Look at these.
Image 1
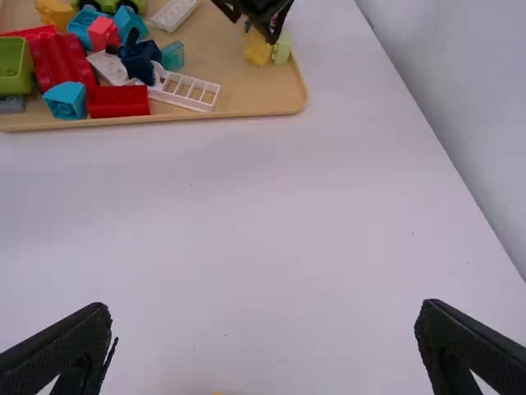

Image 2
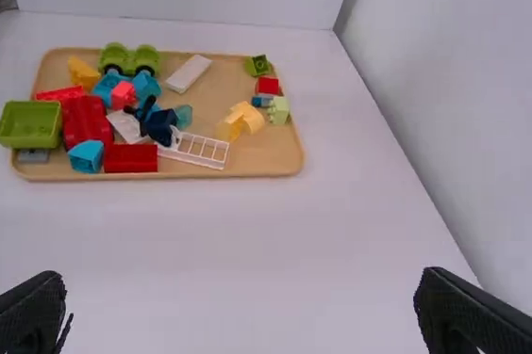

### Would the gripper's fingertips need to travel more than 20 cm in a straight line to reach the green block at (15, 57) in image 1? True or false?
true

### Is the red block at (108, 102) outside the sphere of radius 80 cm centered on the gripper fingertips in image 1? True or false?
false

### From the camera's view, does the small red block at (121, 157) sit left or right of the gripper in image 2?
left

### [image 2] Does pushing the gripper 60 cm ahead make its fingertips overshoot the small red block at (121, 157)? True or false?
true

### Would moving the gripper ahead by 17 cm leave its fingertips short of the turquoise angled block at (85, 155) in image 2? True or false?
true

